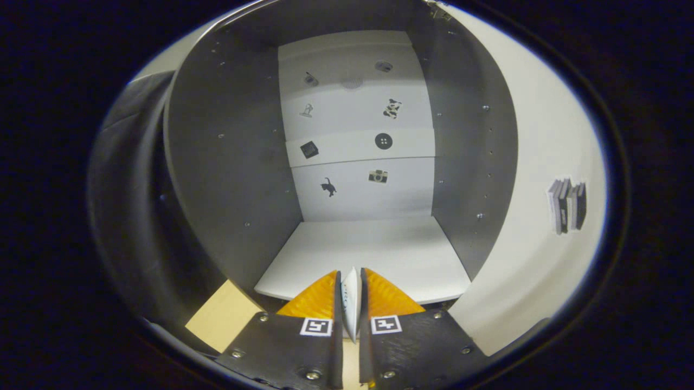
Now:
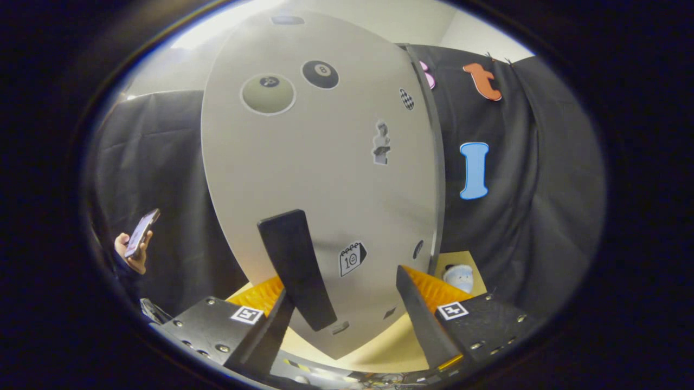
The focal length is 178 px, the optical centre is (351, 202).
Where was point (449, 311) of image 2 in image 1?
on the gripper
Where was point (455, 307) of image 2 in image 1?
on the gripper
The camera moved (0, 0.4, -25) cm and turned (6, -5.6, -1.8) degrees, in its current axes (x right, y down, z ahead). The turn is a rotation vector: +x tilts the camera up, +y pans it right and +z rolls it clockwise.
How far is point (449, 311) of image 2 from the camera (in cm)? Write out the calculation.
Match in image 1: it moves with the camera, so can't triangulate
Estimated depth ≈ 6.7 cm
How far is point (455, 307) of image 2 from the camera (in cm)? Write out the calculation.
Match in image 1: it moves with the camera, so can't triangulate
Estimated depth ≈ 6.9 cm
